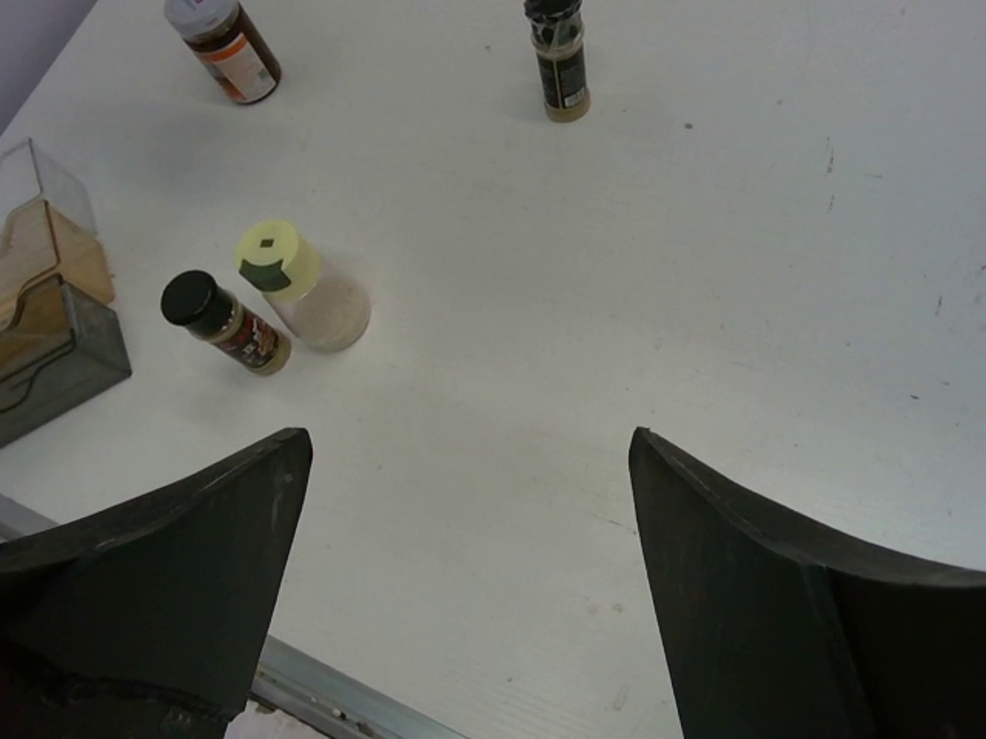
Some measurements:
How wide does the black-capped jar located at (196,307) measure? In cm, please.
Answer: ~3.3 centimetres
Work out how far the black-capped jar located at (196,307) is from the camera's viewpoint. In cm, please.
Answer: ~39.2 centimetres
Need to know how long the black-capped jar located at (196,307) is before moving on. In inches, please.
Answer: ~4.3 inches
